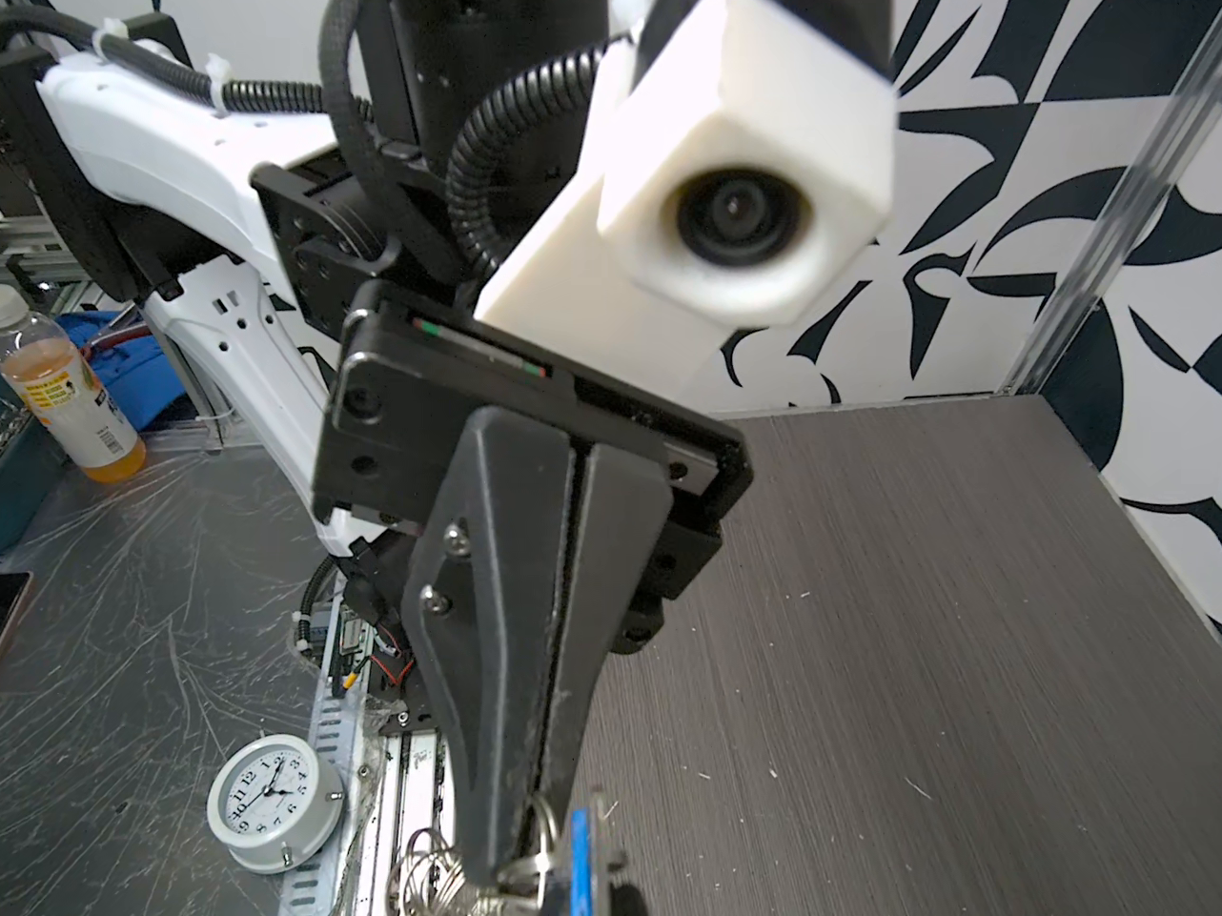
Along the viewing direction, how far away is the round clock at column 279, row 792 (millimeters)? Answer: Close to 476 millimeters.
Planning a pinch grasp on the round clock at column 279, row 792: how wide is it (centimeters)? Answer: Close to 9.3 centimeters.
